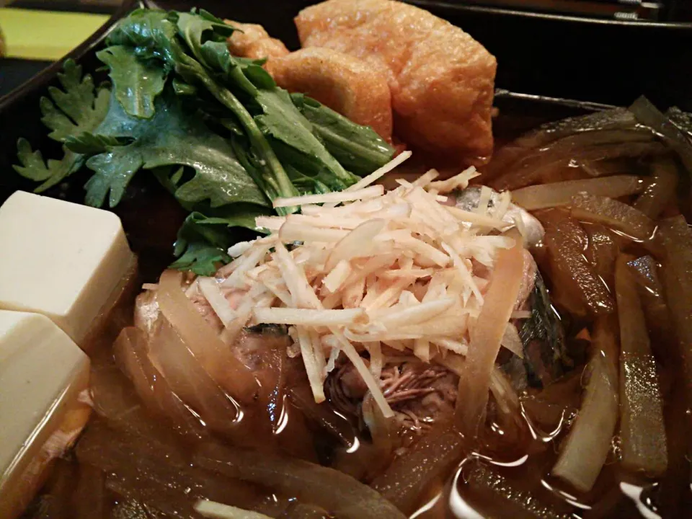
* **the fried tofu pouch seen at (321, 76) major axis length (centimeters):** 5
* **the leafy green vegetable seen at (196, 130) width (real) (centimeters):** 7
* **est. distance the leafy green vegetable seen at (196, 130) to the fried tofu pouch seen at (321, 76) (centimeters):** 4
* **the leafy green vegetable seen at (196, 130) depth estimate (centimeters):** 21
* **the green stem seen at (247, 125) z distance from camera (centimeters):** 21
